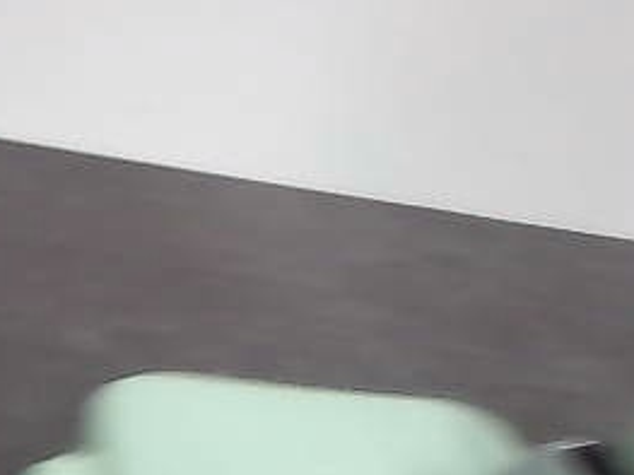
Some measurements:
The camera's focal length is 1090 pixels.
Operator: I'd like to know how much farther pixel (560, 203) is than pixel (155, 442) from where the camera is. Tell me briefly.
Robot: Looks like 55.6 centimeters.
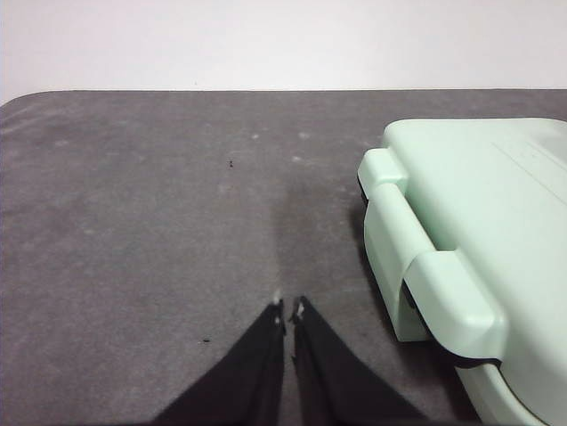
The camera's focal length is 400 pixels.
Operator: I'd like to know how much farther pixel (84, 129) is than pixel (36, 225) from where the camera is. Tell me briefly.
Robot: Looks like 18.2 centimeters.
